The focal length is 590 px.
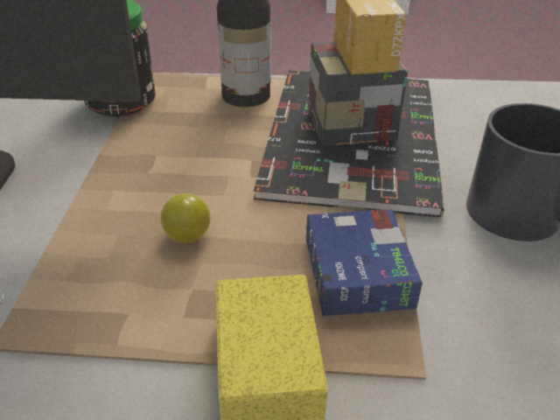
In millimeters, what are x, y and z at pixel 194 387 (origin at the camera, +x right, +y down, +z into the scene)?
(-54, 113, 379)

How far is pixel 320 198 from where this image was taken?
0.518 metres

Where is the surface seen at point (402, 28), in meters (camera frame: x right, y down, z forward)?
(0.105, -0.156, 0.508)

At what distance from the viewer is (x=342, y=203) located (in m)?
0.518

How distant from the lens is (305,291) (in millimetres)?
386

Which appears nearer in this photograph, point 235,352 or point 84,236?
point 235,352

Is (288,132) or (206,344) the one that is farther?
(288,132)

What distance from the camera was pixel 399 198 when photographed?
1.685 ft

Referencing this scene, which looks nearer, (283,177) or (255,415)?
(255,415)

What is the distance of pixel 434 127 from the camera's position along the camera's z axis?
60.9cm

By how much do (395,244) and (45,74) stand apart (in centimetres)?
28.2

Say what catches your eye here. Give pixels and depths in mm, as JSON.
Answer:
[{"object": "box", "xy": [361, 262], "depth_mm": 425}, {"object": "ball", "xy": [185, 218], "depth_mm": 455}, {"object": "book", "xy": [353, 166], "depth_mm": 550}]

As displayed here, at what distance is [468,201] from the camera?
0.519 meters

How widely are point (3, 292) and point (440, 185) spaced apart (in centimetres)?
36.9

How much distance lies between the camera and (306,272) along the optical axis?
456 mm

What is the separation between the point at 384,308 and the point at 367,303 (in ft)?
0.048

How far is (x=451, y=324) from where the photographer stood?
42.1 cm
